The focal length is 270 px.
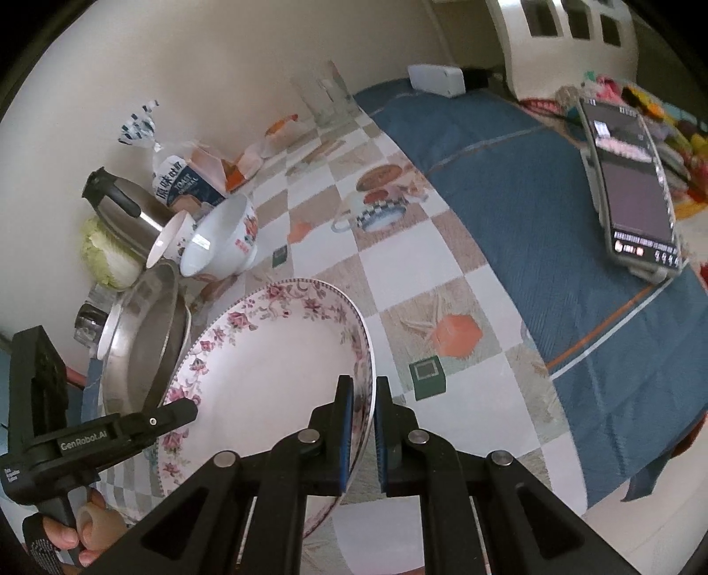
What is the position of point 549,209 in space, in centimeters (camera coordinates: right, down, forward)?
(15.2, -8.1, 16.6)

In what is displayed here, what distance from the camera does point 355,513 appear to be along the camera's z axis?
0.449 feet

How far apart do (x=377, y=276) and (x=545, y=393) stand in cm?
14.6

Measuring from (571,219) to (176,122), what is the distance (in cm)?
69.2

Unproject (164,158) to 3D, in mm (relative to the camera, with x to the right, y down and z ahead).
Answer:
(-361, -286, 348)

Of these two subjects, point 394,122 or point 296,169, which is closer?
point 394,122

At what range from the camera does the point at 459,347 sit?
158 millimetres

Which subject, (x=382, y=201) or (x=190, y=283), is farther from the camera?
(x=190, y=283)

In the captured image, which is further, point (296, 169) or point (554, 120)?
point (296, 169)

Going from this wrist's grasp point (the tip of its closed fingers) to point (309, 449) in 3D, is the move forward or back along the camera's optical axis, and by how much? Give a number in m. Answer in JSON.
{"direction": "back", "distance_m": 0.057}

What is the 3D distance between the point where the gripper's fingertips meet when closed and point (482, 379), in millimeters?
73

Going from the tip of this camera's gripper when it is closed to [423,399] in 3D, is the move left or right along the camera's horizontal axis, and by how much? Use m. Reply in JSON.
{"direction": "right", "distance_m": 0.038}

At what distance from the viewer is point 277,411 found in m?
0.158

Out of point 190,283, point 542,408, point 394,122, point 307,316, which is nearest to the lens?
point 542,408

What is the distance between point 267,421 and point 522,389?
0.514 ft

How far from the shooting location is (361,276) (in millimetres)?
215

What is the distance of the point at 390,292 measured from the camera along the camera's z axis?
197mm

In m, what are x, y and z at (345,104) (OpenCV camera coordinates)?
(-0.023, -0.358, 0.368)

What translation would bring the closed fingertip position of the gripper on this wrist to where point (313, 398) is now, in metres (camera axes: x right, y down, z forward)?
(-0.027, 0.013, 0.020)

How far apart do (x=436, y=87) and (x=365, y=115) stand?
0.422 ft

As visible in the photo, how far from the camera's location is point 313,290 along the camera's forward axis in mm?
172

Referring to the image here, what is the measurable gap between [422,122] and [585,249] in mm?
262

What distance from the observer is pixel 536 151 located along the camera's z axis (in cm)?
19.4

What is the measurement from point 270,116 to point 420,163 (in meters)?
0.416

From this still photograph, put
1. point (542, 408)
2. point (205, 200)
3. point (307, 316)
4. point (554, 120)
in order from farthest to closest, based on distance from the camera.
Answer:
point (205, 200) → point (554, 120) → point (307, 316) → point (542, 408)

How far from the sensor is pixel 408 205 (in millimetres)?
229

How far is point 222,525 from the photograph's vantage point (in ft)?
0.145
